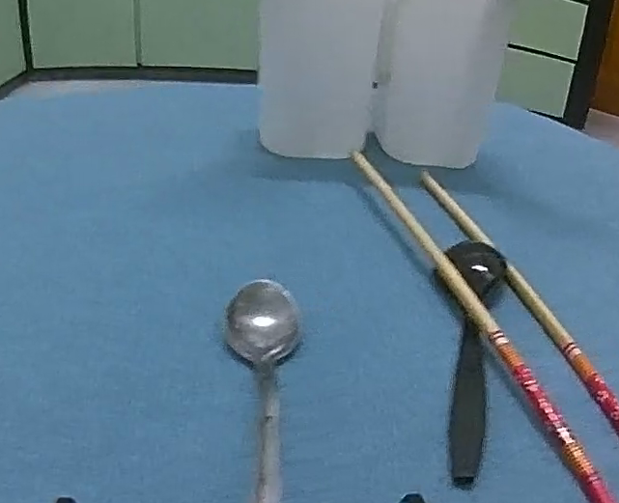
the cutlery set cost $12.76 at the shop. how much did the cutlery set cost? the cutlery set cost $12.76.
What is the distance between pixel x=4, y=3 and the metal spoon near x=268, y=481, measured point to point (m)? Looks like 2.24m.
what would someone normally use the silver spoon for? scooping or eating food
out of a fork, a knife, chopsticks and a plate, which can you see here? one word chopsticks
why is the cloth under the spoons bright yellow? it's actually blue, not yellow
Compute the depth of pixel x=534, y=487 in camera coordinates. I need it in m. 0.18m, roughly.
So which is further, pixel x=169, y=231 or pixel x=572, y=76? Pixel x=572, y=76 is the more distant one.
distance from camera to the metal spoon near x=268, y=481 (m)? Looks like 0.16m.
